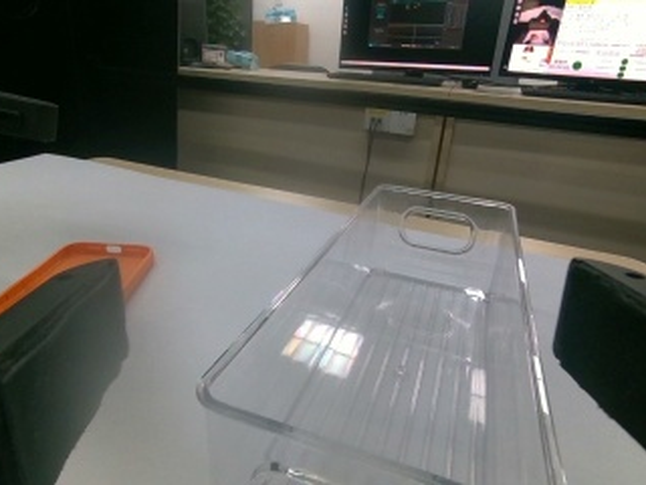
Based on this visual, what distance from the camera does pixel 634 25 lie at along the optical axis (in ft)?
4.692

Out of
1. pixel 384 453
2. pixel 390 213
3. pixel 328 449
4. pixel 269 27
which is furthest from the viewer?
pixel 269 27

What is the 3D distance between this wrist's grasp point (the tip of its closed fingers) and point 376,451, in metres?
0.130

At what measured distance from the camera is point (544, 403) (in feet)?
0.443

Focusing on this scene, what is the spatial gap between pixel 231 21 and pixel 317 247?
9.544 ft

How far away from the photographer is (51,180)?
52.0 centimetres

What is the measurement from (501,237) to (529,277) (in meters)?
0.084

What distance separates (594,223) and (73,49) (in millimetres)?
1740

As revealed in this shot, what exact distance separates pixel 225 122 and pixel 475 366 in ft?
5.160

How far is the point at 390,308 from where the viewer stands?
12.46 inches

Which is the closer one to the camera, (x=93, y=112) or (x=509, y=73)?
(x=93, y=112)

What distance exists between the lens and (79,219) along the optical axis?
0.422 m

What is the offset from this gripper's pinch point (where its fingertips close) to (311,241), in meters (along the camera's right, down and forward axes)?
(-0.014, -0.009, 0.306)

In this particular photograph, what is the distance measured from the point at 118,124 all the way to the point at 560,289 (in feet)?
4.766

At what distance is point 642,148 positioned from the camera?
129.9cm

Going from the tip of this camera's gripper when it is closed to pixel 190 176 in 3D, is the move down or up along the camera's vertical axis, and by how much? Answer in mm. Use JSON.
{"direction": "up", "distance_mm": 109}

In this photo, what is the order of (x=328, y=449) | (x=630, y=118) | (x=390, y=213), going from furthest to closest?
(x=630, y=118) → (x=390, y=213) → (x=328, y=449)

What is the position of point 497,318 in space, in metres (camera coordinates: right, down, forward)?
(0.104, 0.045, 0.268)

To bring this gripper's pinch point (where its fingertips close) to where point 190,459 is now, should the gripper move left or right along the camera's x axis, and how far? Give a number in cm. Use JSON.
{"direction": "left", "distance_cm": 6.2}

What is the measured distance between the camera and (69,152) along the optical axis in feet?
4.749

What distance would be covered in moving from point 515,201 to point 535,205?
0.062 m

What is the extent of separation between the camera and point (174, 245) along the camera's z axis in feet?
1.268

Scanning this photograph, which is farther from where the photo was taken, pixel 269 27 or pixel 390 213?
pixel 269 27

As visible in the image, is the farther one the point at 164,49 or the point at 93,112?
the point at 93,112

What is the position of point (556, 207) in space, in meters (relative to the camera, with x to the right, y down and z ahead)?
(0.743, -0.113, 1.436)

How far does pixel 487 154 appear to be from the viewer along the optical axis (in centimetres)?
145.0

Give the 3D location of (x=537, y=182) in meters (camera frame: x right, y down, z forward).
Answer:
(0.682, -0.190, 1.428)
